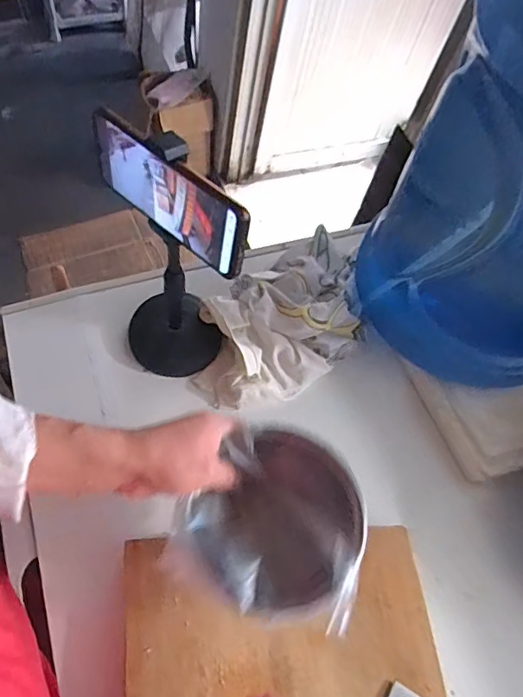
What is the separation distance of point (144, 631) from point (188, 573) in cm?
11.4

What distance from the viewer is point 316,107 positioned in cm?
180.2

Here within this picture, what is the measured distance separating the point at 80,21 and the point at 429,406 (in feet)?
8.307

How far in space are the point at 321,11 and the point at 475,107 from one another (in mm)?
1253

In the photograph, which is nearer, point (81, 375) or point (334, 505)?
point (334, 505)

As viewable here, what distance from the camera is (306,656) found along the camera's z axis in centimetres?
47.5

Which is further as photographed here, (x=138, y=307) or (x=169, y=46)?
(x=169, y=46)

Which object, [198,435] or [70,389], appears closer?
[198,435]

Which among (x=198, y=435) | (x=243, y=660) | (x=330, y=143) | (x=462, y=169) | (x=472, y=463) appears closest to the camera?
(x=198, y=435)

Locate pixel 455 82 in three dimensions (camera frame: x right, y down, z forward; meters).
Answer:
(0.152, -0.216, 0.475)

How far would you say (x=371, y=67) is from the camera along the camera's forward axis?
5.792 ft

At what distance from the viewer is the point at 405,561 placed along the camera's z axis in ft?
1.721

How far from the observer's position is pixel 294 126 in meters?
1.822

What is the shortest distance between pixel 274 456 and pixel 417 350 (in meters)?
0.291

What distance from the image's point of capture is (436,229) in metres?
0.571

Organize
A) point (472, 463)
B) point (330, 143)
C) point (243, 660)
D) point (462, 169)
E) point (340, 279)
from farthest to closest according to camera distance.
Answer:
point (330, 143)
point (340, 279)
point (472, 463)
point (462, 169)
point (243, 660)

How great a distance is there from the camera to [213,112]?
1.766 m

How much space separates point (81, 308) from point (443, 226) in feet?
1.355

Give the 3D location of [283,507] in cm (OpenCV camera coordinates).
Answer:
(1.3, 13.2, 42.9)

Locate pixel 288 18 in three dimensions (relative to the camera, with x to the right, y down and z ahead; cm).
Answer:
(5.2, -87.2, 148.1)

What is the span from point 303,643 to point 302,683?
0.033 metres

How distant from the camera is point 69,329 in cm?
61.8

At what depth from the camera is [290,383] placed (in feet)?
2.001
